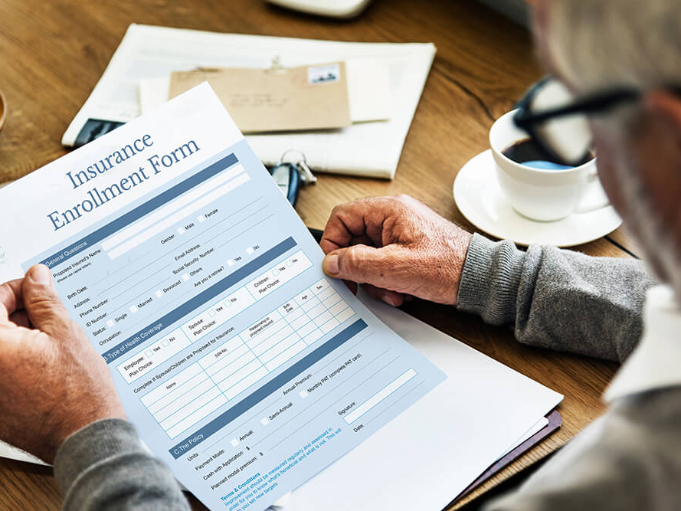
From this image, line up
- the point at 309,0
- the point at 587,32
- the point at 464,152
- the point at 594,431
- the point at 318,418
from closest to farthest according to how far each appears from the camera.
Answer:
1. the point at 587,32
2. the point at 594,431
3. the point at 318,418
4. the point at 464,152
5. the point at 309,0

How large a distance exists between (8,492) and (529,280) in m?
0.61

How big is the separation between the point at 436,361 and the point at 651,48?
0.48 metres

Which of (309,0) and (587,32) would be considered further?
(309,0)

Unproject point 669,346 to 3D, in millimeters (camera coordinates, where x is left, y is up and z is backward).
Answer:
(-238, -66, -519)

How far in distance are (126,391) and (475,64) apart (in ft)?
2.58

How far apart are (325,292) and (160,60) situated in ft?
1.98

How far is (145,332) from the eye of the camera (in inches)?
30.9

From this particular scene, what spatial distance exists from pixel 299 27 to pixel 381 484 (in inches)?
33.5

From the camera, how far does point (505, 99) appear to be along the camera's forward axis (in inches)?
45.1

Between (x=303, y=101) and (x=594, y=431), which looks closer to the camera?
(x=594, y=431)

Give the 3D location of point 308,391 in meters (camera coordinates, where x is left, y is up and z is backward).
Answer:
(0.04, -0.15, -0.78)

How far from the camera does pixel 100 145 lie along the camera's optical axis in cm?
84

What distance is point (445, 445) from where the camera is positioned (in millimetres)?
752

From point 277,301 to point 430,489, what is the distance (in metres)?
0.27

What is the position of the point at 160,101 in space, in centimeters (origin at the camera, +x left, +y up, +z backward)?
(29, 25, -115)

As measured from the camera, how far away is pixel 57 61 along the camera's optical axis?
1246 millimetres

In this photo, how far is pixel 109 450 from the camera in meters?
0.67

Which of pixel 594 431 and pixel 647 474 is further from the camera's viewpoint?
pixel 594 431

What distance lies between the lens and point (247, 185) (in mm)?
865

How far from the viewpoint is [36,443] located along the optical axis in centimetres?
71

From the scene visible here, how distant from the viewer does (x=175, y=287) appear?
81 centimetres

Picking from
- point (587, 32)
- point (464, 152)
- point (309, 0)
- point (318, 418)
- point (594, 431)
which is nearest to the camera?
point (587, 32)
